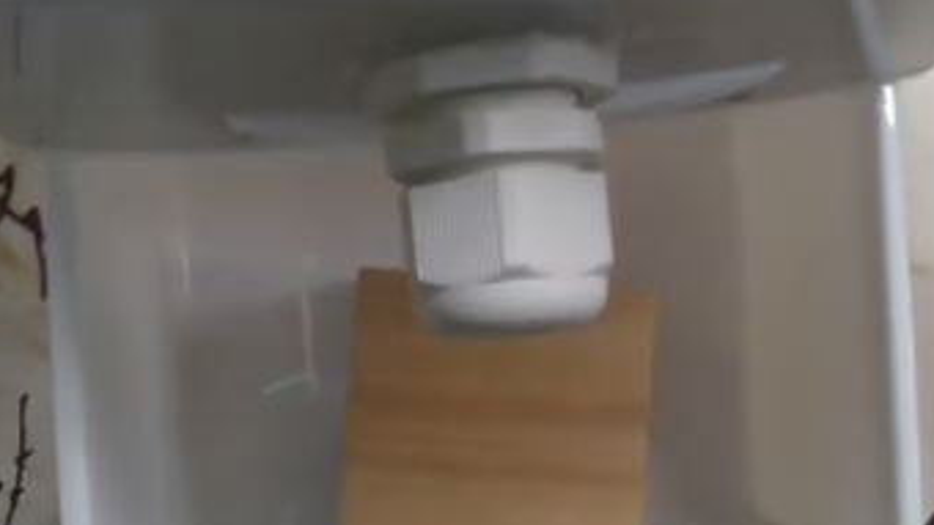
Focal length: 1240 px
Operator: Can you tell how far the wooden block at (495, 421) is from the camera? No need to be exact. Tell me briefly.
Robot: In this image, the depth of the wooden block at (495, 421) is roughly 9in.
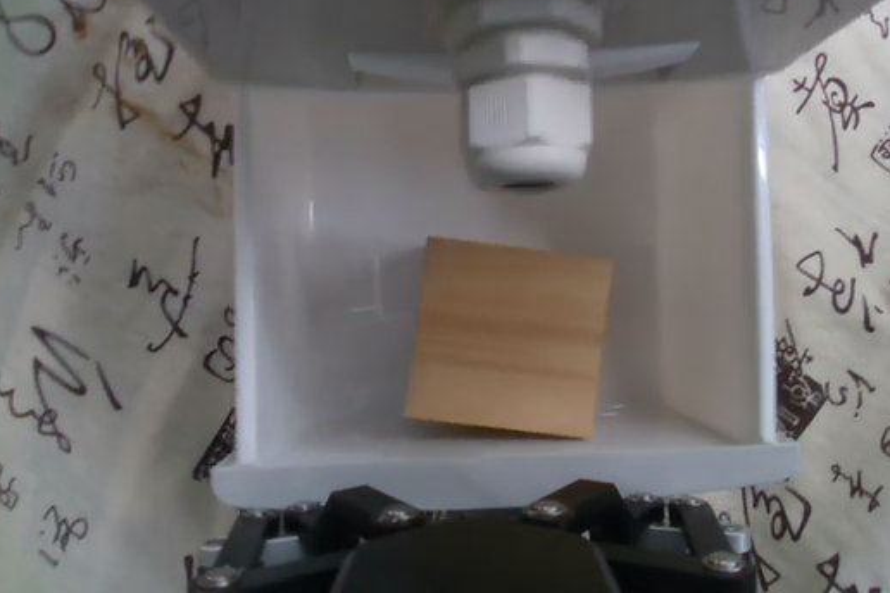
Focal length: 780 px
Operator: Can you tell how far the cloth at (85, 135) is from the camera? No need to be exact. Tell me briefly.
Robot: In this image, the depth of the cloth at (85, 135) is roughly 12in.
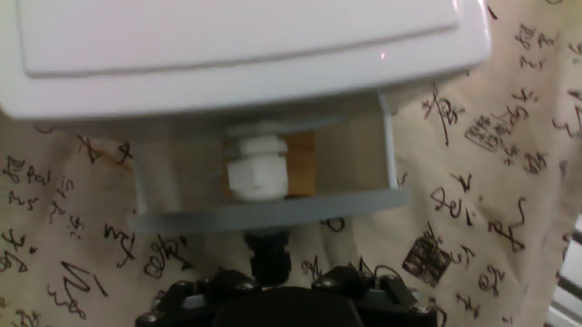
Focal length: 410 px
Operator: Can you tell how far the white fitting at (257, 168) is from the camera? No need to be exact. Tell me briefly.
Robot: In this image, the depth of the white fitting at (257, 168) is roughly 7in.
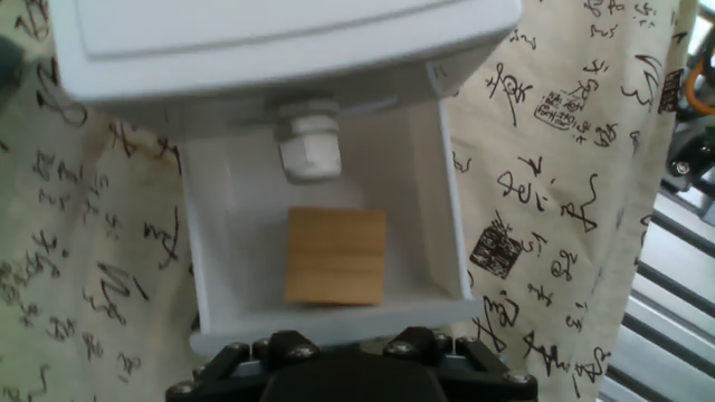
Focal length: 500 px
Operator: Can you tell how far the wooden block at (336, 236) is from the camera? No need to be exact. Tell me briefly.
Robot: In this image, the depth of the wooden block at (336, 236) is roughly 12in.
